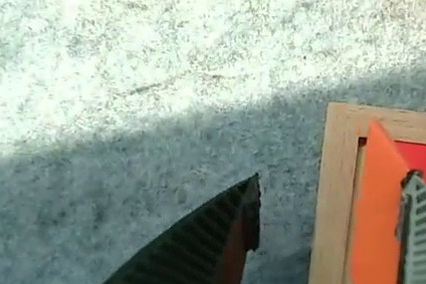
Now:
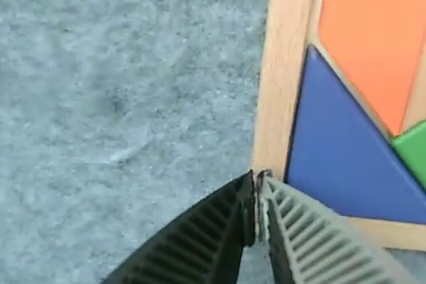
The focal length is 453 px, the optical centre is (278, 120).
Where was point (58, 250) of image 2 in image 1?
out of view
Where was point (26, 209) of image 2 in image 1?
out of view
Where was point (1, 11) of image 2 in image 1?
out of view
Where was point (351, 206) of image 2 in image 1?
out of view
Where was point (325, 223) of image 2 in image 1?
on the gripper
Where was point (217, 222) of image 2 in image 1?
on the gripper
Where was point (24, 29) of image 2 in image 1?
out of view
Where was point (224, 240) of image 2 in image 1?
on the gripper
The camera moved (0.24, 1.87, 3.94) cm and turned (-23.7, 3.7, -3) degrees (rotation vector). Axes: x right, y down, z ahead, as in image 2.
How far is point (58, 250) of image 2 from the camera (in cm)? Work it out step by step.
In image 1: out of view, so can't triangulate
Depth by eye ≈ 15.1 cm
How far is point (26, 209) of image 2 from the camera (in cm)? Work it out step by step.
In image 1: out of view, so can't triangulate
Depth by eye ≈ 14.4 cm
